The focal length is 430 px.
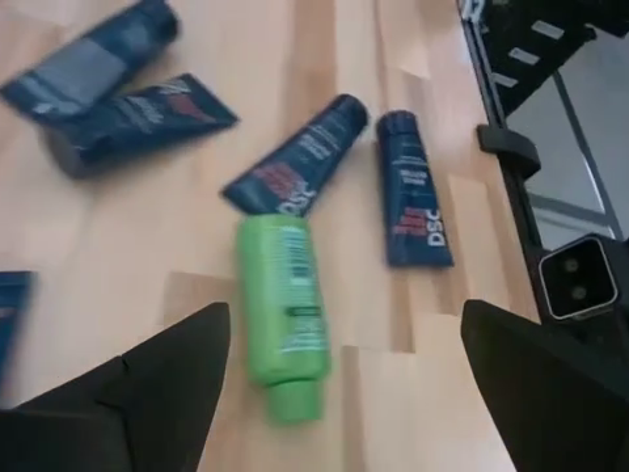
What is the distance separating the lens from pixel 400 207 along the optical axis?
0.855 ft

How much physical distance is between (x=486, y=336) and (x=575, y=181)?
6.661 ft

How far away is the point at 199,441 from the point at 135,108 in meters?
0.19

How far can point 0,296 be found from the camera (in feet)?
0.55

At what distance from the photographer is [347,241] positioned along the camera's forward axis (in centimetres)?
25.3

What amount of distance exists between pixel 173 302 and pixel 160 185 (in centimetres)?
6.7

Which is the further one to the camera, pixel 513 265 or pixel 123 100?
pixel 513 265

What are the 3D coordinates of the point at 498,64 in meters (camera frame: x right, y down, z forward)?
(0.254, -0.236, 0.585)

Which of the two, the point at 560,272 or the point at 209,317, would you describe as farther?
the point at 560,272

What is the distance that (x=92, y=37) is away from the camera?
234mm

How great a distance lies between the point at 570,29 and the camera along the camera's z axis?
1.813ft

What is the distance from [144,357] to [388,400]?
0.548ft

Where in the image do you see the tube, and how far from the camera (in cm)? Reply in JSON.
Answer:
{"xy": [294, 159], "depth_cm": 24.8}

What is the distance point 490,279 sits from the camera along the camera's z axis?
27.8 cm

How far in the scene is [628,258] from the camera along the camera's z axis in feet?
0.82

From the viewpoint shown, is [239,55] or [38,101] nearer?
[38,101]

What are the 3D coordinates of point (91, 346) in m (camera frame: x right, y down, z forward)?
(-0.095, 0.047, 0.178)

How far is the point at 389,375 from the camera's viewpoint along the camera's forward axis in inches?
8.66
